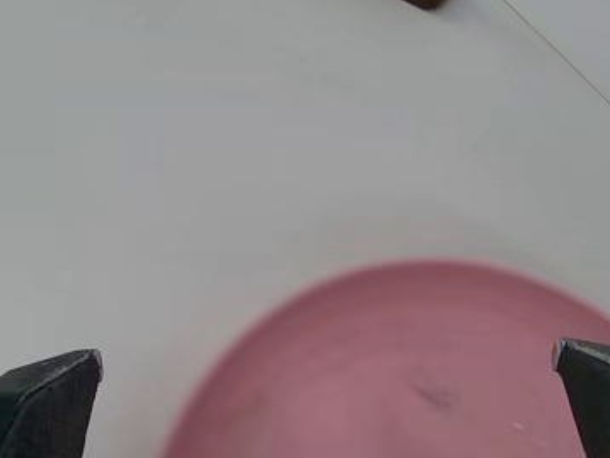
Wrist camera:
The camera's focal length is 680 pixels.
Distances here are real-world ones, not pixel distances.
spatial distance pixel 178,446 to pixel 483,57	23.0 cm
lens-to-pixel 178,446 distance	17.1 cm
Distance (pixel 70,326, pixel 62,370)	11.2 cm
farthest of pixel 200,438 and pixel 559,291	pixel 559,291
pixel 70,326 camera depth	19.0 cm
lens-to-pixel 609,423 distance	8.8 cm
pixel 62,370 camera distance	8.5 cm
